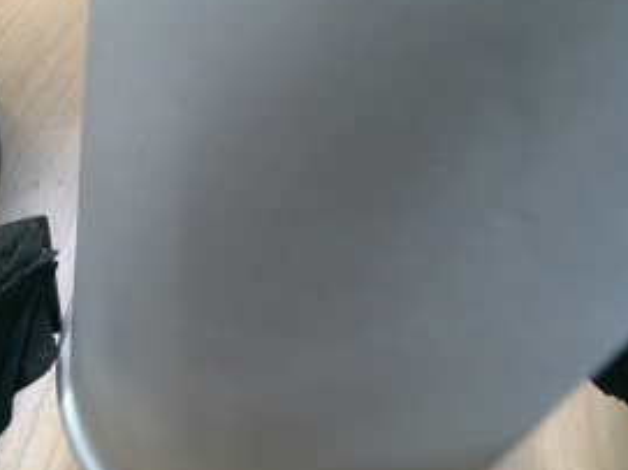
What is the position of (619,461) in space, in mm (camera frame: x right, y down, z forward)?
(113, 85, 203)

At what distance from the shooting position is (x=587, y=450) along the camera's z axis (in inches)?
7.90

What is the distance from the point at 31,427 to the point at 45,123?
0.115m

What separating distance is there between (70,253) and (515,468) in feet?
0.566

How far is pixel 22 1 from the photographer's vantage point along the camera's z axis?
216 mm

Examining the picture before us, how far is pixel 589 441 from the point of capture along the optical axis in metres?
0.203

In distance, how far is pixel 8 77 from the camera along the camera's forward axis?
0.631 feet

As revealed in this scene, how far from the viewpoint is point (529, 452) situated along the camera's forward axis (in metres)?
0.192

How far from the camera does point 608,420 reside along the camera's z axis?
0.211 metres

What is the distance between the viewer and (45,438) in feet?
0.446

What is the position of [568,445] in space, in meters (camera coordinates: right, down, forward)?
(0.093, 0.078, 0.198)

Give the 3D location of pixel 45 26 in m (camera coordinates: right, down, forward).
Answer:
(-0.122, -0.095, 0.213)

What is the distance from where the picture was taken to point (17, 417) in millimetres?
136

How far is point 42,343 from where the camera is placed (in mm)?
75
